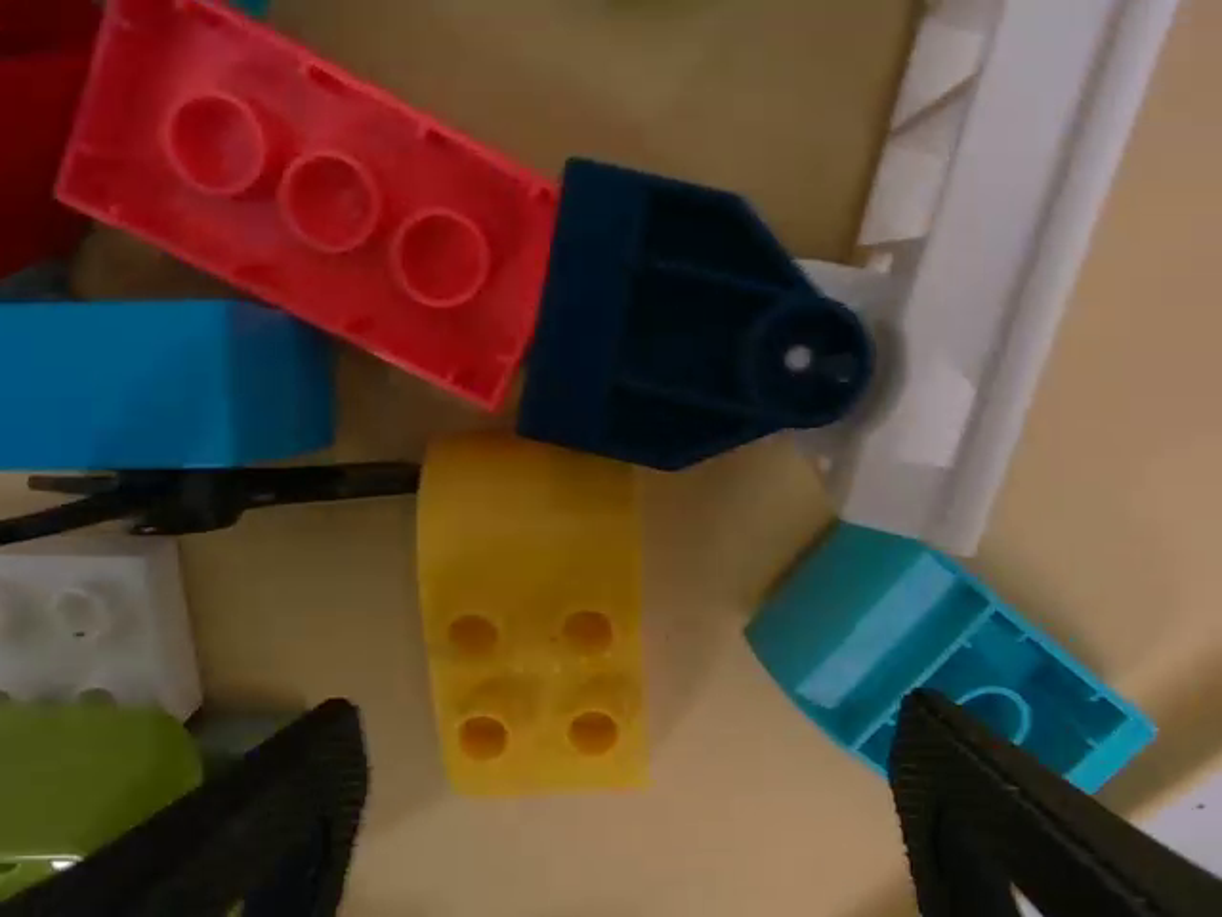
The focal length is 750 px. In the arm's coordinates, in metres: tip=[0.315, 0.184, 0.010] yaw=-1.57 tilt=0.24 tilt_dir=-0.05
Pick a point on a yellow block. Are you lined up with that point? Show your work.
Yellow block: at (537, 629)
Going straight down, the gripper lands at: (629, 676)
Offset right in the image ≈ -0.014 m
Offset up in the image ≈ 0.008 m
Image right, in the arm's axes = (cos(yaw), sin(yaw)) = (cos(-1.57), sin(-1.57)) = (0.001, -1.000)
Image up, in the arm's axes = (-sin(yaw), cos(yaw)) = (1.000, 0.001)
Move = offset right * image right + offset up * image up = -0.014 * (0.001, -1.000) + 0.008 * (1.000, 0.001) = (0.008, 0.014) m
Goal = tip + move = (0.315, 0.184) + (0.008, 0.014) = (0.323, 0.198) m
Distance to move = sqrt(0.008^2 + 0.014^2) = 0.016 m
Lined up (within 0.02 m)? 0.016 < 0.02, so yes
